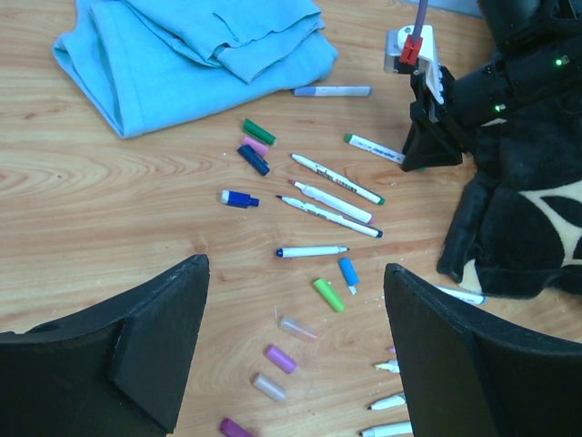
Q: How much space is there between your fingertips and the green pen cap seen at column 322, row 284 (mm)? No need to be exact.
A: 232 millimeters.
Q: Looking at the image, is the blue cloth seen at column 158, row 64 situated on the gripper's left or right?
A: Left.
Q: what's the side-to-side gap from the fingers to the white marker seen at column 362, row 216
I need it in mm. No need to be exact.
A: Right: 75 millimeters.
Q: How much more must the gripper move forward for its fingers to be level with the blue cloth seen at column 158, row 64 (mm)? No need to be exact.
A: 284 millimeters.
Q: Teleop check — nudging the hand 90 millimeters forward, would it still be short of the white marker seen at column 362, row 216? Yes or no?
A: Yes.
